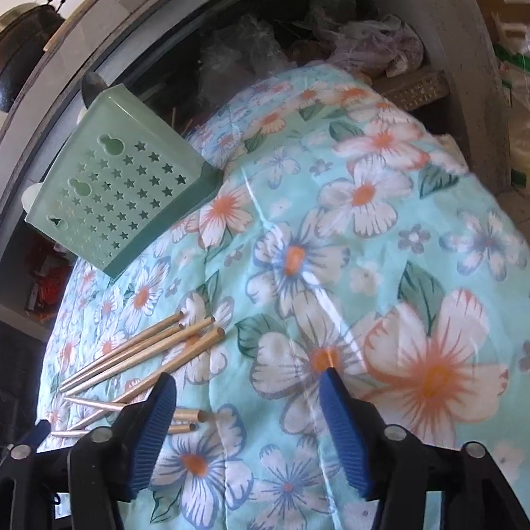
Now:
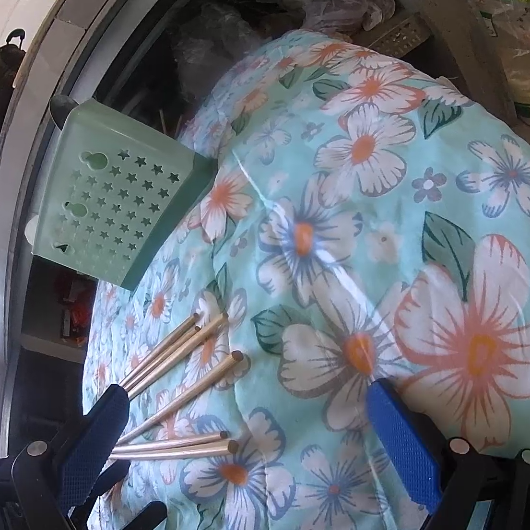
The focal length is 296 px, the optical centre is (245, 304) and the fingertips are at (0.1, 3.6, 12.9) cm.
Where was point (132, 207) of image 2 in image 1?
[134, 198]
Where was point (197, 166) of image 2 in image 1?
[204, 174]
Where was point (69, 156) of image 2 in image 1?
[88, 135]
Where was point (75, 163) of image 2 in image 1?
[91, 143]
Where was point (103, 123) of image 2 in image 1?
[129, 112]
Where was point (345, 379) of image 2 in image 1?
[307, 384]
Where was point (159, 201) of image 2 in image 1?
[162, 198]
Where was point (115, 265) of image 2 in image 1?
[103, 249]
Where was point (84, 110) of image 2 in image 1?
[114, 95]
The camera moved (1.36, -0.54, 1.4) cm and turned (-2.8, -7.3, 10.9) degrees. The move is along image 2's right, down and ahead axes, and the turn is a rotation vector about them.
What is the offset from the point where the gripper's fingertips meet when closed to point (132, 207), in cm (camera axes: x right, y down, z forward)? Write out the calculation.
Match in image 1: (134, 198)
Lens distortion: too large to triangulate
Depth ≈ 25.4 cm
Right of the camera ≈ -10.7 cm
Down from the camera ≈ -9.1 cm
From the fingertips = (right, down, depth) - fingertips = (-10.7, -9.1, 25.4) - (0.1, 3.6, 12.9) = (-10.8, -12.7, 12.5) cm
Between the fingers? no
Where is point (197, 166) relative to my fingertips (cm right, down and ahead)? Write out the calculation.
Match in image 1: (204, 174)
Lens distortion: too large to triangulate
Depth ≈ 24.1 cm
Right of the camera ≈ -4.2 cm
Down from the camera ≈ -12.3 cm
From the fingertips = (right, down, depth) - fingertips = (-4.2, -12.3, 24.1) - (0.1, 3.6, 12.9) = (-4.3, -15.9, 11.2) cm
Between the fingers? no
